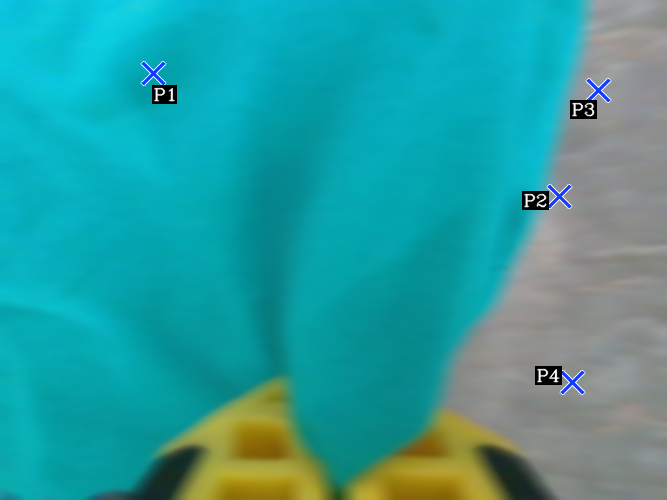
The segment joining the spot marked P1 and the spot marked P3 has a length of 137 mm.
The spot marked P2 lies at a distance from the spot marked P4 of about 57 mm.
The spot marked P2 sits 121 mm from the camera.
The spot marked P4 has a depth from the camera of 124 mm.
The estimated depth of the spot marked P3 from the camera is 119 mm.
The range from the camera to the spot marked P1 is 129 mm.
